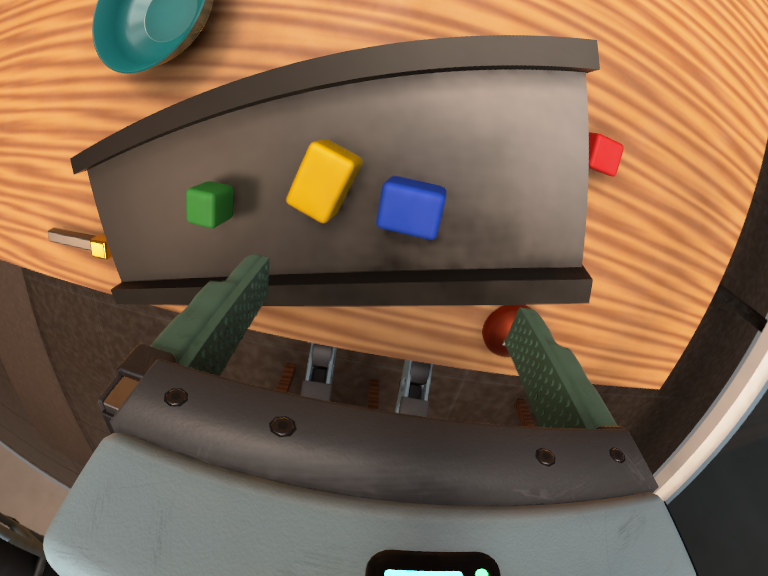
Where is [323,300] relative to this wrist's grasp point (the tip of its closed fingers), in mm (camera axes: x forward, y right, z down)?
(102, -48, 3)

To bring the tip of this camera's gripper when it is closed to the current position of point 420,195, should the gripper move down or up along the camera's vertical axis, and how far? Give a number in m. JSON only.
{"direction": "up", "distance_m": 0.059}

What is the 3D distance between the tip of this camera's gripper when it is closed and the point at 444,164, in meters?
0.109

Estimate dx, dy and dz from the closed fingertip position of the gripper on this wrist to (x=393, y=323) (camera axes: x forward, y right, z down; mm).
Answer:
(258, 6, 35)

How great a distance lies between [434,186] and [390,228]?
38 millimetres

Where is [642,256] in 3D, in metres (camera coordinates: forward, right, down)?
(0.363, 0.325, -0.040)

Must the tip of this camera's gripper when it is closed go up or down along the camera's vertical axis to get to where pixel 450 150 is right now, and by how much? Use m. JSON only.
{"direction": "up", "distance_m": 0.092}

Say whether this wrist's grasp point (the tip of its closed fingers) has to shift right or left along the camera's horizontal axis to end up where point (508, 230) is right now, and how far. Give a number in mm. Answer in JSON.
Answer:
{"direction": "right", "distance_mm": 78}

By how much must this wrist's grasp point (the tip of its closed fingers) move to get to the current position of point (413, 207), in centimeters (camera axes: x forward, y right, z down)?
(4.9, 1.3, -5.3)

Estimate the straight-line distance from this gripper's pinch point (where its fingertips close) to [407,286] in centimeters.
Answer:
8.4

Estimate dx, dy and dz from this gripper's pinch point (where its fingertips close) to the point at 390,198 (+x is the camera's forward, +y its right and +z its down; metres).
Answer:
(0.049, -0.001, -0.058)

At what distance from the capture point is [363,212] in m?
0.238

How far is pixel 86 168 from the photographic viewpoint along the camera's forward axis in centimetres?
24.7

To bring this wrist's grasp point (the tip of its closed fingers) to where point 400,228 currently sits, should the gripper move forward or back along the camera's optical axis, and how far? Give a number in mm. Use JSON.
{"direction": "forward", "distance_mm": 57}

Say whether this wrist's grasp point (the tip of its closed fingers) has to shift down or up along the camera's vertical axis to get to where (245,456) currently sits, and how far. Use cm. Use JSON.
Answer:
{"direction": "down", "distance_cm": 2.0}

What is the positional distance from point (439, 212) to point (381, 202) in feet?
0.113

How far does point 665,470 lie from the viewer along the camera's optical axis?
115.2cm

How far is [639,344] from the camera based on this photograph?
42.3cm

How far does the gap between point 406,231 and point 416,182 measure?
3.2 centimetres

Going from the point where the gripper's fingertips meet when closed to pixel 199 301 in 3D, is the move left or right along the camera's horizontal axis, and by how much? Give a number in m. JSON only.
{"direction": "left", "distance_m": 0.064}
